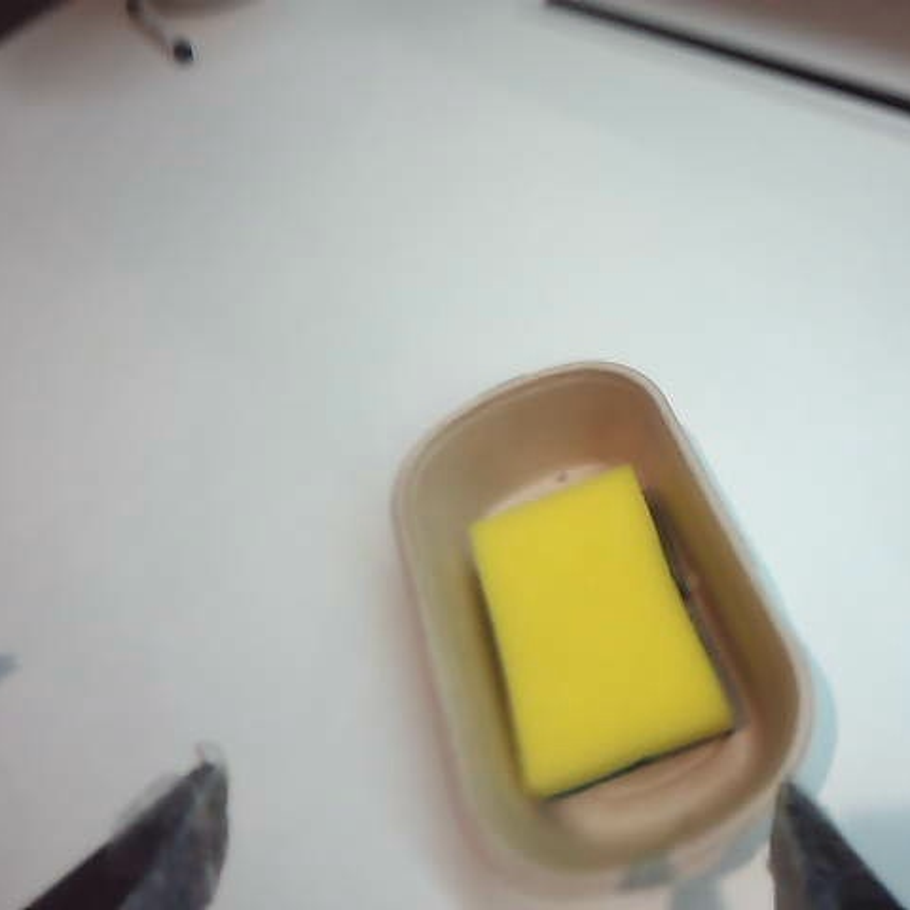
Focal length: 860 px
Query: Which way, and how far, should the hand shift sideways to be centered on the box @ column 419, row 571, in cm? A rough figure will do. Answer in JSON. Use signs: + is right.
Result: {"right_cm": -5}
Query: Is the gap between the fingertips and the yellow cleaning sponge @ column 598, row 628 smaller than 50 cm? Answer in JSON.
Result: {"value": true}
Query: Would the box @ column 419, row 571 remain out ahead of the end effector after it moves 40 cm forward? Answer in JSON.
Result: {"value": false}
